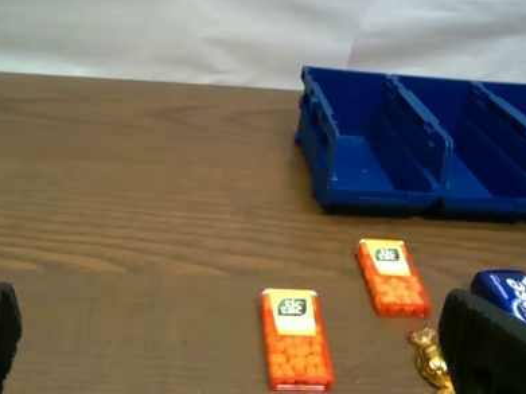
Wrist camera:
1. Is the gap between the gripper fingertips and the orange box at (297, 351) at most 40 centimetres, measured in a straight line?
Yes.
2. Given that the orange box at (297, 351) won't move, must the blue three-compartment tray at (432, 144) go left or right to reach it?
Left.
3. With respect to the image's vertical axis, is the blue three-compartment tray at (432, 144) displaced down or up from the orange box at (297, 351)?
Up.
